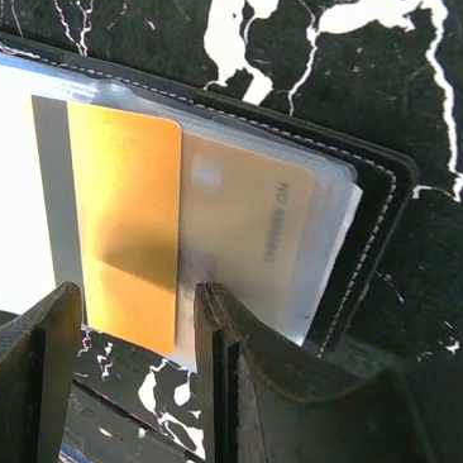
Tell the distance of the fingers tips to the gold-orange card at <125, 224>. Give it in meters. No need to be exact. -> Approximately 0.02 meters.
